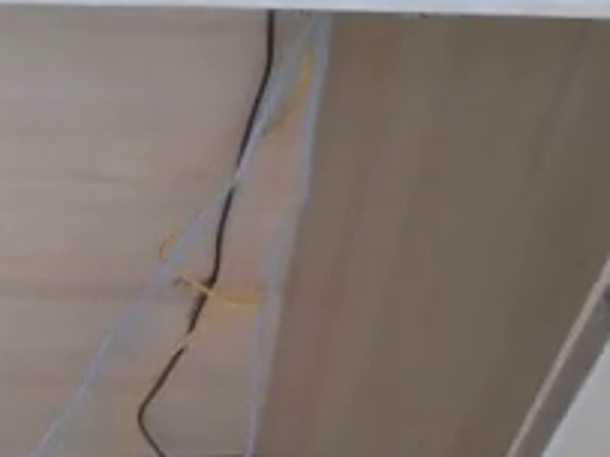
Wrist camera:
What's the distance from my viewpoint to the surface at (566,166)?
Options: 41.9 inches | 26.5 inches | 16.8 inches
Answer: 16.8 inches
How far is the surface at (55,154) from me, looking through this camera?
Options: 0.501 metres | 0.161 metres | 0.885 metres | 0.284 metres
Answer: 0.885 metres
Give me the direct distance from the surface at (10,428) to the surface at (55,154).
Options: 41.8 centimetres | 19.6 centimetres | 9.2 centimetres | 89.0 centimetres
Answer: 41.8 centimetres
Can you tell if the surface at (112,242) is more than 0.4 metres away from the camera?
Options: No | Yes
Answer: Yes
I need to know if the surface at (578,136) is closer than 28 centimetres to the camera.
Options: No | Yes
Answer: No
